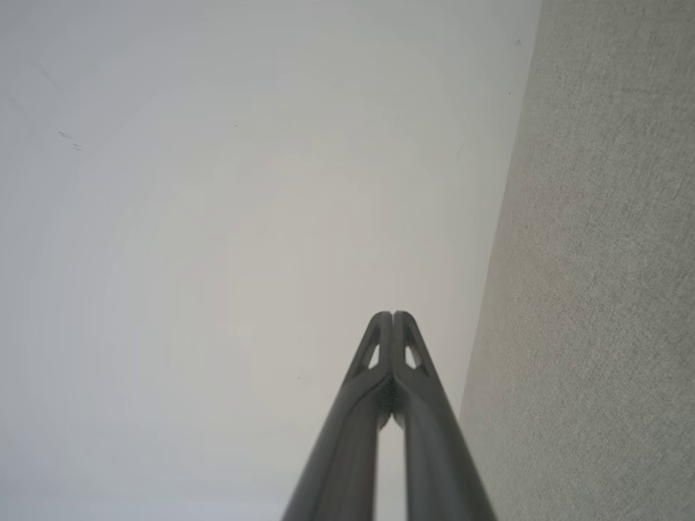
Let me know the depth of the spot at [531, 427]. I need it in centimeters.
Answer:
Looks like 27.4 centimeters.
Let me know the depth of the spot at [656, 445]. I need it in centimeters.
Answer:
Looks like 14.7 centimeters.
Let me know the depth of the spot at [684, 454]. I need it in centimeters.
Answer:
Looks like 13.3 centimeters.
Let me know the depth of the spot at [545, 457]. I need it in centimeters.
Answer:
Looks like 25.0 centimeters.
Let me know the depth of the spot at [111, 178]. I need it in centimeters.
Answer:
Looks like 55.3 centimeters.
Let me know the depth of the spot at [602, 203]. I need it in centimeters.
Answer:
Looks like 18.6 centimeters.
